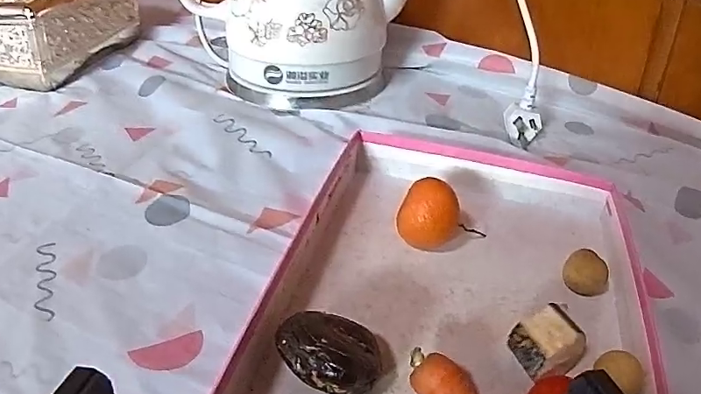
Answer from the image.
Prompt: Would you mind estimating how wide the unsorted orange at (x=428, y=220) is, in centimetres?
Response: Close to 3.6 centimetres.

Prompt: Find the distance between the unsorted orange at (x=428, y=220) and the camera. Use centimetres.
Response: I'd say 30.1 centimetres.

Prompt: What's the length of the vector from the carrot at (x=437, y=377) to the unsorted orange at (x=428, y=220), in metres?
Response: ~0.104 metres

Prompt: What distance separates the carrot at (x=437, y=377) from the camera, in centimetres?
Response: 22.3 centimetres.

